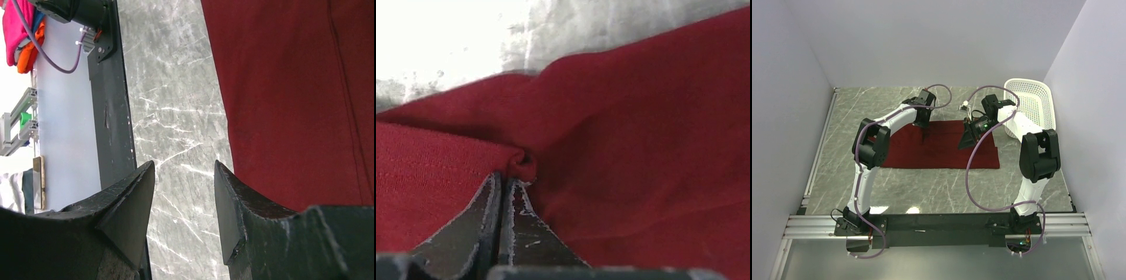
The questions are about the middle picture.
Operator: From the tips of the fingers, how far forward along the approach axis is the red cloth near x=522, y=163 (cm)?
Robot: 1.1
